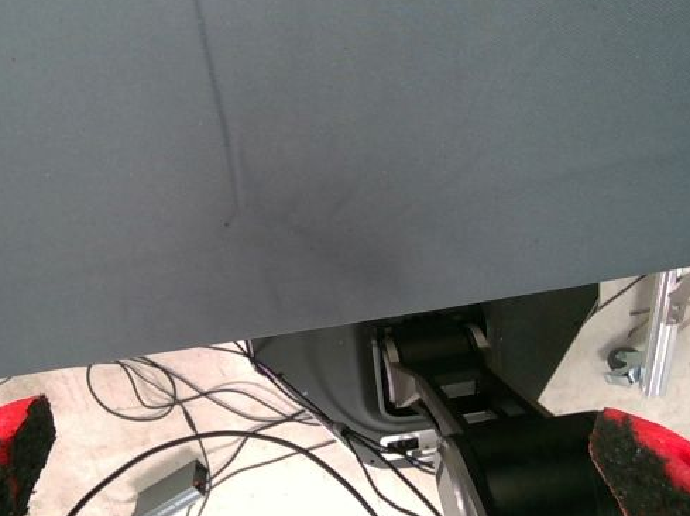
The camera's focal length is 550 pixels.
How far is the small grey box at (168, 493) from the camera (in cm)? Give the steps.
True size: about 10.5 cm
Edges: (160, 479), (178, 509)
Apparent size = sqrt((178 - 160)^2 + (509 - 479)^2) = 35 px
Depth = focal length * true size / apparent size = 550 * 10.5 / 35 = 165.0 cm
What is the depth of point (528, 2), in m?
0.239
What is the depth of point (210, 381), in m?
1.495
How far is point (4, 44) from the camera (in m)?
0.237
